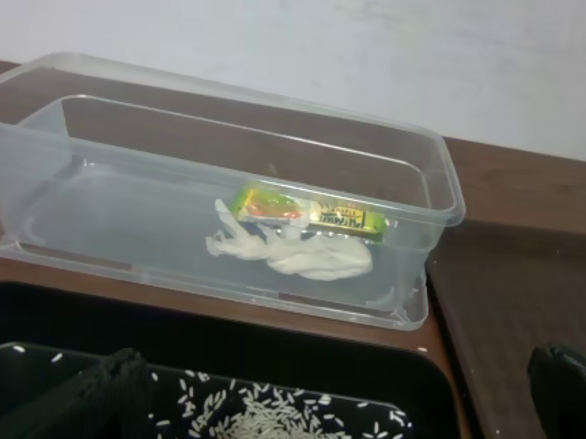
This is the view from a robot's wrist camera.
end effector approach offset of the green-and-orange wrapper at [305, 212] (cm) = 17.1
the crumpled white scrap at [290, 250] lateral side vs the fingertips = left
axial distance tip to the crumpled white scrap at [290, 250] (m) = 0.182
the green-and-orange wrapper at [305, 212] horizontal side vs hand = left
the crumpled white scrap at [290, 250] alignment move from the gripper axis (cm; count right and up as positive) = -3.1, -8.0
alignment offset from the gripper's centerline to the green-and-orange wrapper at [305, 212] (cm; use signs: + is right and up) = -1.9, -4.6
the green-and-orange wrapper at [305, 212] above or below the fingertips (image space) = above
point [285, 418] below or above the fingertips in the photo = below
